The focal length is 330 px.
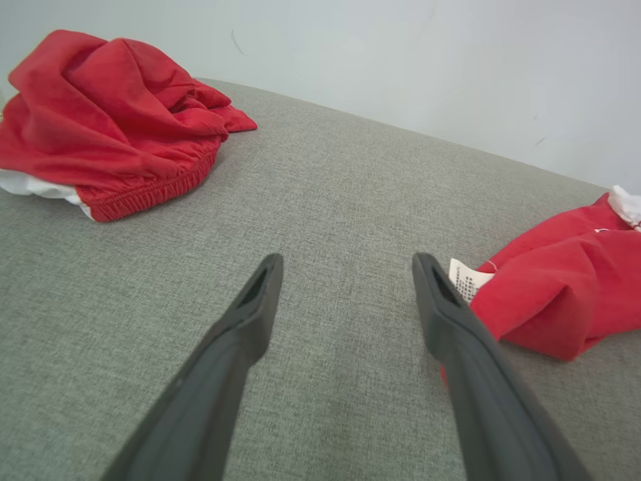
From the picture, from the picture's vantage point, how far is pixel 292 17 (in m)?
0.51

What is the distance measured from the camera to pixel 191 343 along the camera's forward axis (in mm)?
155

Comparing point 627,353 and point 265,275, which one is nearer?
point 265,275

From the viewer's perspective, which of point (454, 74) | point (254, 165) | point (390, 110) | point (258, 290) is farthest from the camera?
point (390, 110)

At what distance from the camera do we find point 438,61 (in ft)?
1.64

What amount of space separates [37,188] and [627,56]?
2.360 ft

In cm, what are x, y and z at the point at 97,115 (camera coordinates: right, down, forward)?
(-12.0, -6.7, 17.7)

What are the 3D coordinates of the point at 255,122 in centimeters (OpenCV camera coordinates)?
(-6.4, -11.6, 31.9)

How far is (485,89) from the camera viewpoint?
1.668 feet

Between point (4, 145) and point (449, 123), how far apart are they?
568mm

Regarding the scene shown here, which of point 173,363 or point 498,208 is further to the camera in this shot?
point 498,208

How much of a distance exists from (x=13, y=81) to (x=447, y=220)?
274mm

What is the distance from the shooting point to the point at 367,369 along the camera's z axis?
0.511ft

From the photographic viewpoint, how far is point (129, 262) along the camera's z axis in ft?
0.59

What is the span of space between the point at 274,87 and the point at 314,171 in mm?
386

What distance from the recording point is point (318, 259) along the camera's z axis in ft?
0.64

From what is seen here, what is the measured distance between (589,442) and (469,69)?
1.721 ft

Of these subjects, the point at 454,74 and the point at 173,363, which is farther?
the point at 454,74

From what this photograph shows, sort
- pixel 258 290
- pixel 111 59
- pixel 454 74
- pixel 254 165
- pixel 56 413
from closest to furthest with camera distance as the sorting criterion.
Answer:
pixel 258 290 < pixel 56 413 < pixel 111 59 < pixel 254 165 < pixel 454 74

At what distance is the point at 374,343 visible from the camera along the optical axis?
16.5 centimetres

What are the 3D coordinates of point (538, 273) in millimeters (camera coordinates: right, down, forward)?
(101, 15, 144)

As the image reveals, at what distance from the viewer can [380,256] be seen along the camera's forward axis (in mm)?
204

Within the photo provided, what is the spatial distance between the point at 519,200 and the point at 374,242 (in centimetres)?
17.2
